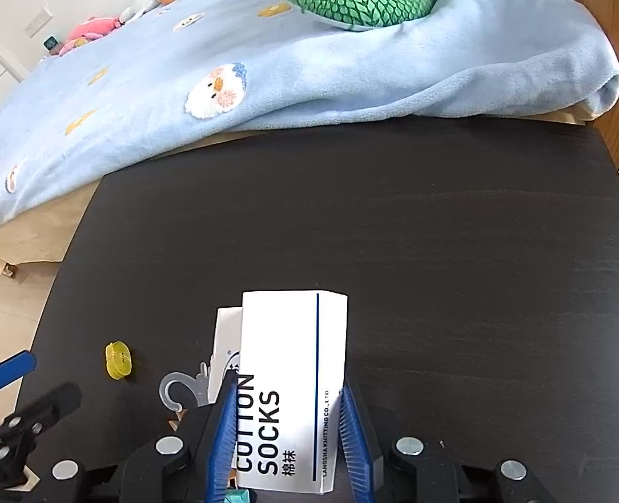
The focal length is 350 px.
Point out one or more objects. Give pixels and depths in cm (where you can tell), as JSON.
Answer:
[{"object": "clear plastic hook", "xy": [195, 386]}, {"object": "black table", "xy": [458, 238], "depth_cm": 22.0}, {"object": "blue-blanketed bed", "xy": [286, 67], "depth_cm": 31.3}, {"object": "teal binder clip", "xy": [238, 502], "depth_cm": 16.3}]

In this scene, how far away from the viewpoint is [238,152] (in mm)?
342

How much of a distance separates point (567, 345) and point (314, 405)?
16.4 cm

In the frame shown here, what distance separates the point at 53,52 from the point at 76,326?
6.225ft

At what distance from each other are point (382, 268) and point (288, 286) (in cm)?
6.5

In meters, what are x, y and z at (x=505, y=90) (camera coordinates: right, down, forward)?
(0.159, -0.135, 0.232)

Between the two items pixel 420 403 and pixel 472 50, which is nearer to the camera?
pixel 420 403

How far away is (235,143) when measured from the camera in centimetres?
35.3

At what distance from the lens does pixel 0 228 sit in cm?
66.9

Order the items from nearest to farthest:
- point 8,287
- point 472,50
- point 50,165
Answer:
1. point 472,50
2. point 50,165
3. point 8,287

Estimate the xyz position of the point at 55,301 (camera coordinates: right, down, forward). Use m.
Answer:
(-0.299, 0.051, 0.332)

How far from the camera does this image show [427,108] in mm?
281

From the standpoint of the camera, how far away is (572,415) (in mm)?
139

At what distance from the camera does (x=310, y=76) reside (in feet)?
0.985

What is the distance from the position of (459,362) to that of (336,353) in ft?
0.367

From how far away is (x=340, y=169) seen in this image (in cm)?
28.5

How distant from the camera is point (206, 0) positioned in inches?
29.40

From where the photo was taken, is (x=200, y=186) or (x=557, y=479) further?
(x=200, y=186)
